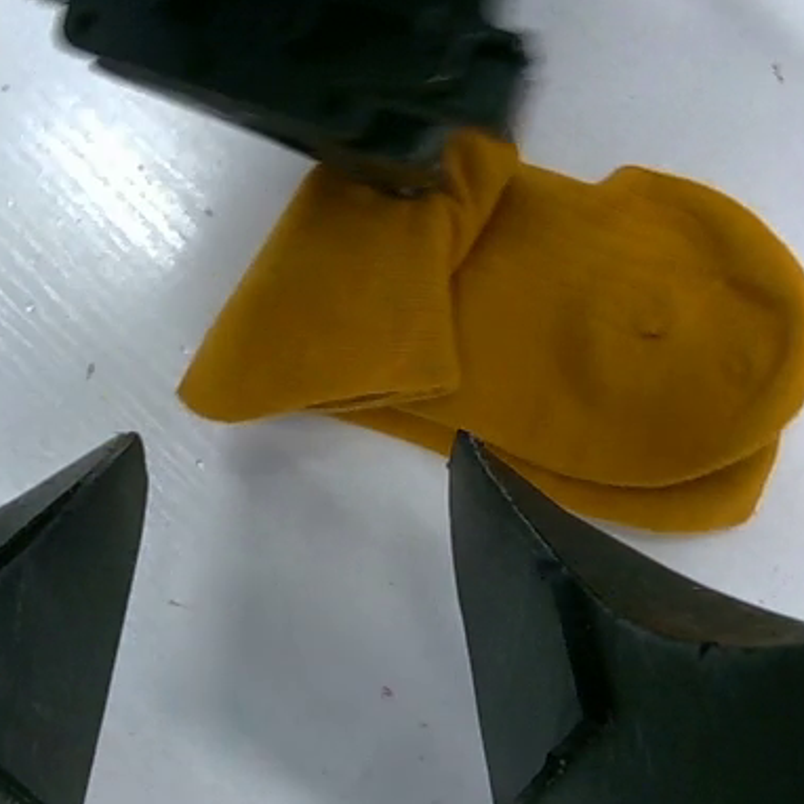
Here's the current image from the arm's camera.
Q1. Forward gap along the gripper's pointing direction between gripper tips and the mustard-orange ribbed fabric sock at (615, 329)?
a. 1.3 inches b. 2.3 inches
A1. b. 2.3 inches

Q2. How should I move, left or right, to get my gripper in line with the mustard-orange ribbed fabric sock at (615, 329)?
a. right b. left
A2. a. right

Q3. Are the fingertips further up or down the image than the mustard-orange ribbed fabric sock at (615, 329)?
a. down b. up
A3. a. down

